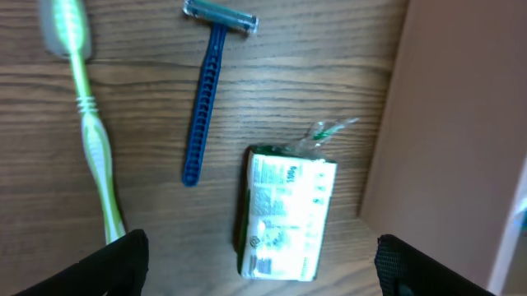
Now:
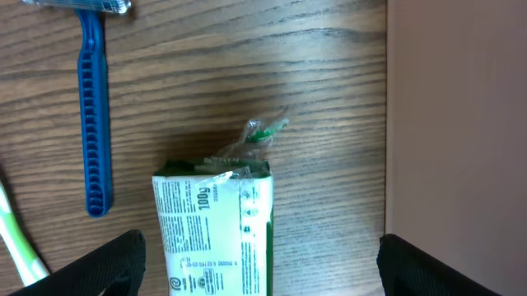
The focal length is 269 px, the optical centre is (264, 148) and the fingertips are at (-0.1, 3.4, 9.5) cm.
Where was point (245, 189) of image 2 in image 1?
[321, 170]
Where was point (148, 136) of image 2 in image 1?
[237, 125]
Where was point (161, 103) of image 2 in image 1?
[252, 101]
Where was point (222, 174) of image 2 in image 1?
[305, 157]
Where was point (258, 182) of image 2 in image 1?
[329, 165]
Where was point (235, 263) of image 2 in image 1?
[302, 227]
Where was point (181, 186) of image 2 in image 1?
[277, 163]
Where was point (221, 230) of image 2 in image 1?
[298, 200]
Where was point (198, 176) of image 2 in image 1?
[289, 157]
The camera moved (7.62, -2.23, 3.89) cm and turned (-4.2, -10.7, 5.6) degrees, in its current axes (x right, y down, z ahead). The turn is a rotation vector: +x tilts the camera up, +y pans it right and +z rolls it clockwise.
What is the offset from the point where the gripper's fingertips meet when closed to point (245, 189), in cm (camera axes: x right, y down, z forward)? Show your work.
Match in image 1: (321, 170)
Lens distortion: small
Corrected for the turn = (321, 170) rotated by (4.2, 10.7, -5.6) degrees = (377, 142)
Parallax in x = 377 - 245 = 132 px
Pixels from centre = 377 - 264 = 113 px
Depth = (focal length · move right - pixels from centre · move ahead) / parallax = (269 · 7.62 - 113 · 3.89) / 132 = (2049.78 - 439.57) / 132 = 1610.21 / 132 = 12.2 cm
Right of the camera = (x - centre x) · depth / focal length = (245 - 264) · 12.2 / 269 = -0.9 cm
Down from the camera = (y - centre y) · depth / focal length = (189 - 148) · 12.2 / 269 = 1.9 cm
From the fingertips = (right, down, depth) - fingertips = (-0.9, 1.9, 12.2) - (-0.1, 3.4, 9.5) = (-0.8, -1.5, 2.7) cm
Between the fingers? no
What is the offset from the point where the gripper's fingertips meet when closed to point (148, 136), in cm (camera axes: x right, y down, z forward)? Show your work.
Match in image 1: (237, 125)
Lens distortion: small
Corrected for the turn = (237, 125) rotated by (4.2, 10.7, -5.6) degrees = (284, 105)
Parallax in x = 284 - 148 = 136 px
Pixels from centre = 284 - 264 = 20 px
Depth = (focal length · move right - pixels from centre · move ahead) / parallax = (269 · 7.62 - 20 · 3.89) / 136 = (2049.78 - 77.8) / 136 = 1971.98 / 136 = 14.5 cm
Right of the camera = (x - centre x) · depth / focal length = (148 - 264) · 14.5 / 269 = -6.3 cm
Down from the camera = (y - centre y) · depth / focal length = (136 - 148) · 14.5 / 269 = -0.6 cm
From the fingertips = (right, down, depth) - fingertips = (-6.3, -0.6, 14.5) - (-0.1, 3.4, 9.5) = (-6.2, -4.0, 5.0) cm
Between the fingers? no
